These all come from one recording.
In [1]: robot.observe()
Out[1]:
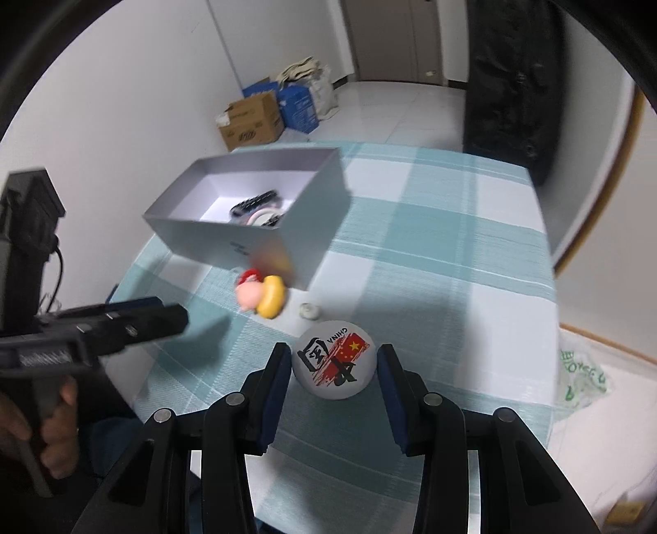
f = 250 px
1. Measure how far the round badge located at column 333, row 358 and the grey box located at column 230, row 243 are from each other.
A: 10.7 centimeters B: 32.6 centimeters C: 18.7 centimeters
A
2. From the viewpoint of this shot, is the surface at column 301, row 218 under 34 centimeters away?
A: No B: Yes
B
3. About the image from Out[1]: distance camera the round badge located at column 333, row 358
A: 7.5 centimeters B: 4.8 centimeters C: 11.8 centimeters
C
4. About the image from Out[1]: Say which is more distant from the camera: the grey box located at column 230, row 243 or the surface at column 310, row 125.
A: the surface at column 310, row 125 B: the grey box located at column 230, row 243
A
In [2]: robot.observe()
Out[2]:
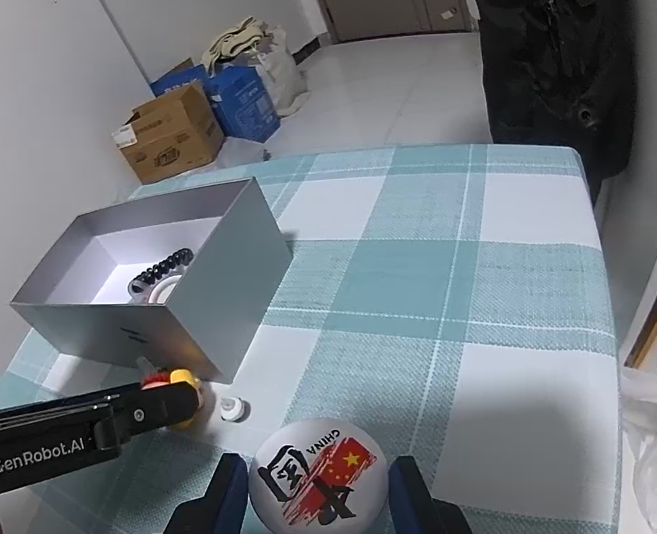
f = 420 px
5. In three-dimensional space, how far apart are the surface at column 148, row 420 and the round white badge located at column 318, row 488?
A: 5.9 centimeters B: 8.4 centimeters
B
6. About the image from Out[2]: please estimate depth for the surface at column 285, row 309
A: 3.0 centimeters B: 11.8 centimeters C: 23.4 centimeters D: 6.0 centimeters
C
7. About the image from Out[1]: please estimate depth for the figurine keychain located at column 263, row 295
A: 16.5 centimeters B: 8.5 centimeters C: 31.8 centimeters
A
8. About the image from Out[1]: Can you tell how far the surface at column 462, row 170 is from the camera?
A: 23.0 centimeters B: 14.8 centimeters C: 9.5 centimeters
A
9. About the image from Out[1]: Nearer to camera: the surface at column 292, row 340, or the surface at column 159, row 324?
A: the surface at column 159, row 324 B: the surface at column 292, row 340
A
